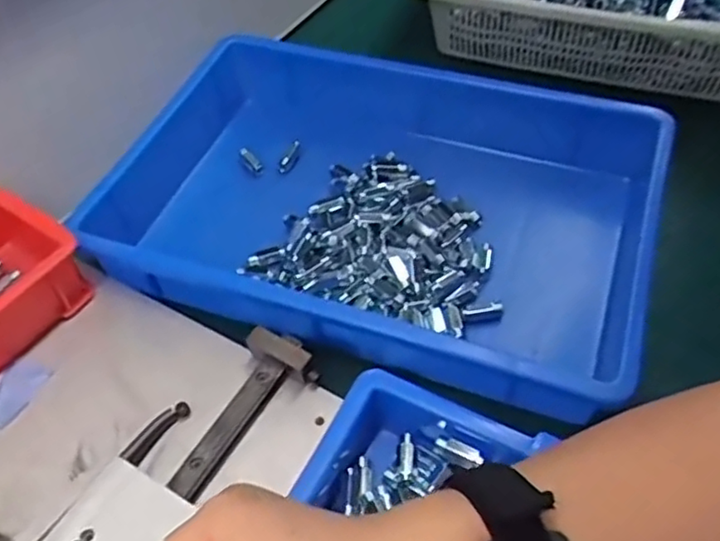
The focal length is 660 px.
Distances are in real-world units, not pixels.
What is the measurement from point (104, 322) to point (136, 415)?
79mm

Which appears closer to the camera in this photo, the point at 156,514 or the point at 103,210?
the point at 156,514

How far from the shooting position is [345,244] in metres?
0.456

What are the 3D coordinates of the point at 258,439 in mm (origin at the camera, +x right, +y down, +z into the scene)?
(-57, 94, 369)

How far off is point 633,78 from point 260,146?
327 mm

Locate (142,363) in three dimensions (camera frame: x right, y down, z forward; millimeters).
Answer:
(-136, 58, 410)

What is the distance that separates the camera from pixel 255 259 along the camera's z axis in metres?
0.476

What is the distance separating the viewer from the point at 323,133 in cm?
58.3

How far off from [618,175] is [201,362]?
0.332 metres

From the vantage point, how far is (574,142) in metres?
0.497

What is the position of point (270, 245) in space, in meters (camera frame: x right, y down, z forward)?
(-0.067, -0.019, 0.488)

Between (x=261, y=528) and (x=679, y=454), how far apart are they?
17.7 cm

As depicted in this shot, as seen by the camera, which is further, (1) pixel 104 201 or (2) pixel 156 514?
(1) pixel 104 201

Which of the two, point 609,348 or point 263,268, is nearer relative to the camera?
point 609,348

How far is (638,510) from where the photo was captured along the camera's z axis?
281 millimetres

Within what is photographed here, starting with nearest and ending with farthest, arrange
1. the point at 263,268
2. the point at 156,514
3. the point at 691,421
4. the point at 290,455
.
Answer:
1. the point at 691,421
2. the point at 156,514
3. the point at 290,455
4. the point at 263,268

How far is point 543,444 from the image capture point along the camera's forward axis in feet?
1.122

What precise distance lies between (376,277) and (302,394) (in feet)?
0.316

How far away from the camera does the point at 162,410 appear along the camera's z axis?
1.263ft

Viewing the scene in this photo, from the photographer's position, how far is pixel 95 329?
0.434 meters

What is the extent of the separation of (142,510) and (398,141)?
0.370 m

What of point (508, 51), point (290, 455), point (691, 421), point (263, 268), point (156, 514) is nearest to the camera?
point (691, 421)

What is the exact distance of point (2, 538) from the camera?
345 millimetres
